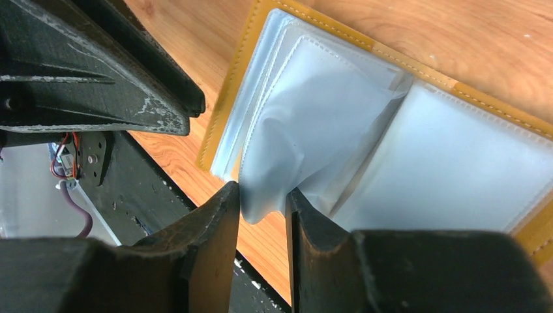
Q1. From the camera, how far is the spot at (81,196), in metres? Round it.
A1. Roughly 0.36 m from the viewpoint.

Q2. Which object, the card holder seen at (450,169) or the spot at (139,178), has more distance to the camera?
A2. The spot at (139,178) is more distant.

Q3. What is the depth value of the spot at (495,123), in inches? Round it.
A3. 4 in from the camera.

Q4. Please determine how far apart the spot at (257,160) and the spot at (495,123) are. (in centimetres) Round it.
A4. Looks like 10 cm.

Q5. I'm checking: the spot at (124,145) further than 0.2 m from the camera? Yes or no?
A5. Yes

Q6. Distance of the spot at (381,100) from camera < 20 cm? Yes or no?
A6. Yes

